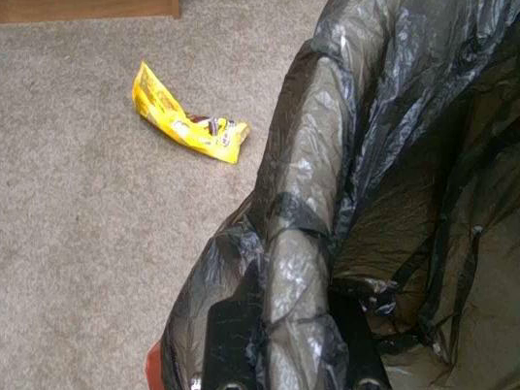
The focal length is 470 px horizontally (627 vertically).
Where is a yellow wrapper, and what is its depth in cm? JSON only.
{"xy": [216, 138], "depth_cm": 65.9}
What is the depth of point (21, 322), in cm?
51.3
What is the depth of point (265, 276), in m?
0.117
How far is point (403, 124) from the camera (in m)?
0.140
